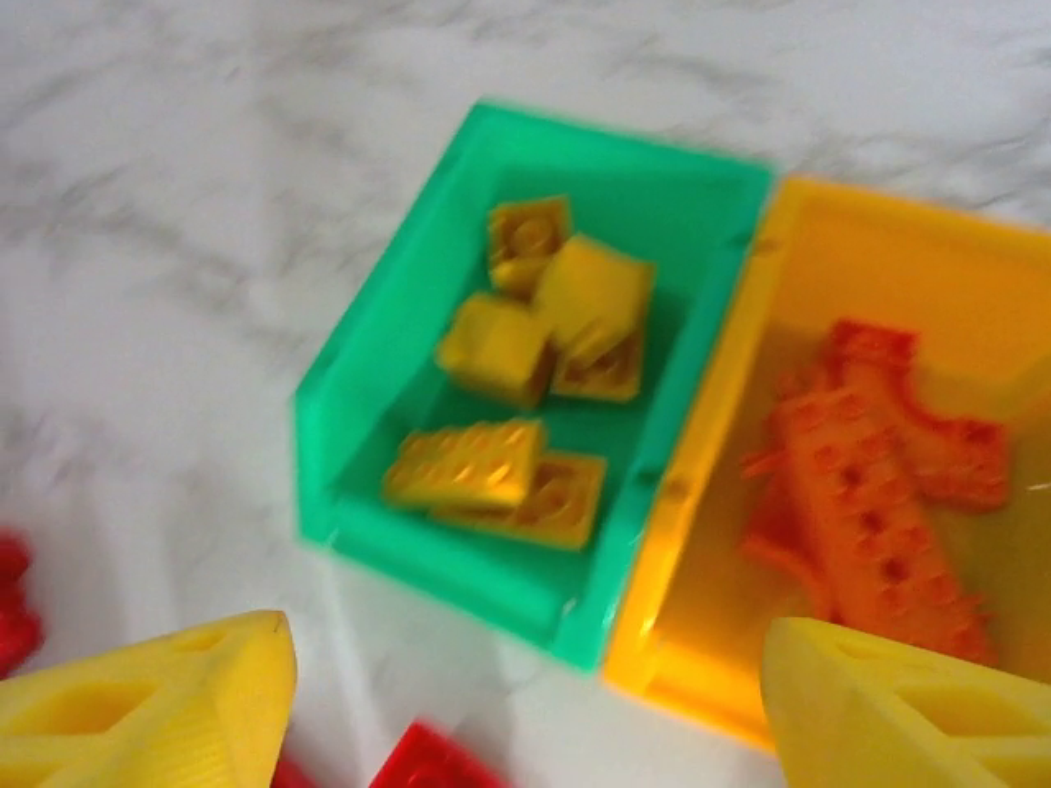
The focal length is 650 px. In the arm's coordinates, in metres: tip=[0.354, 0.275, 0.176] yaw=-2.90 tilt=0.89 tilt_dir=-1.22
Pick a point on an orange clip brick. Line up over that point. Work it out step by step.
Orange clip brick: pixel (483, 463)
Where the gripper would land: (589, 687)
Error right in the image ≈ -0.033 m
Error up in the image ≈ 0.074 m
Image right, in the arm's axes = (cos(yaw), sin(yaw)) = (cos(-2.90), sin(-2.90)) = (-0.971, -0.239)
Image up, in the arm's axes = (-sin(yaw), cos(yaw)) = (0.239, -0.971)
Move = error right × image right + error up × image up = -0.033 × (-0.971, -0.239) + 0.074 × (0.239, -0.971) = (0.050, -0.064) m
Goal = tip + move = (0.354, 0.275) + (0.050, -0.064) = (0.404, 0.211) m
Length of the move = √(0.050² + (-0.064)²) = 0.081 m
Lined up to begin with (within 0.02 m)? 0.081 ≥ 0.02, so no
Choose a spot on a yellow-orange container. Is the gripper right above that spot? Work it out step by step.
Yellow-orange container: pixel (954, 278)
Where the gripper would land: (589, 687)
Error right in the image ≈ 0.134 m
Error up in the image ≈ 0.127 m
Image right, in the arm's axes = (cos(yaw), sin(yaw)) = (cos(-2.90), sin(-2.90)) = (-0.971, -0.239)
Image up, in the arm's axes = (-sin(yaw), cos(yaw)) = (0.239, -0.971)
Move = error right × image right + error up × image up = 0.134 × (-0.971, -0.239) + 0.127 × (0.239, -0.971) = (-0.100, -0.155) m
Goal = tip + move = (0.354, 0.275) + (-0.100, -0.155) = (0.254, 0.120) m
Length of the move = √((-0.100)² + (-0.155)²) = 0.184 m
Lined up (within 0.02 m)? 0.184 ≥ 0.02, so no
